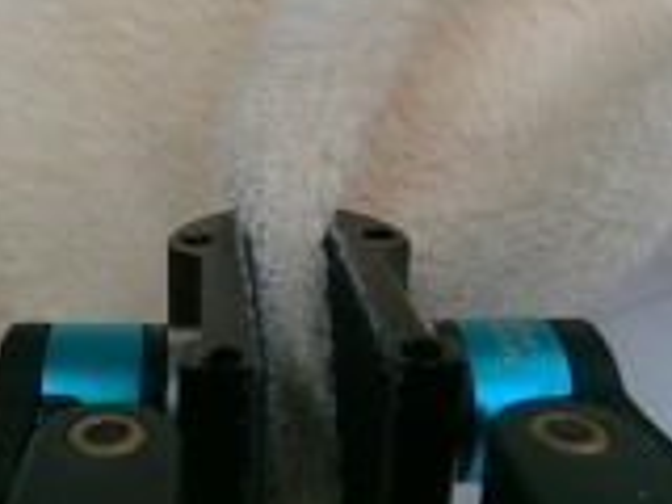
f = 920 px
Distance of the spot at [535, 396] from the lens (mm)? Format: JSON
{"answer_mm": 85}

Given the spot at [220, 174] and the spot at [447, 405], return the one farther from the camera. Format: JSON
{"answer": "spot at [220, 174]"}

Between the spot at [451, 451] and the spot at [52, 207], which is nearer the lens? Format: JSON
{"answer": "spot at [451, 451]"}

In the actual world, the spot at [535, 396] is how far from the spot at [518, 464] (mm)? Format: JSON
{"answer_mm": 15}

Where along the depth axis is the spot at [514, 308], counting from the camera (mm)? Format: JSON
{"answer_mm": 127}

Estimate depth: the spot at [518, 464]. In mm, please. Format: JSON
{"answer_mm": 71}

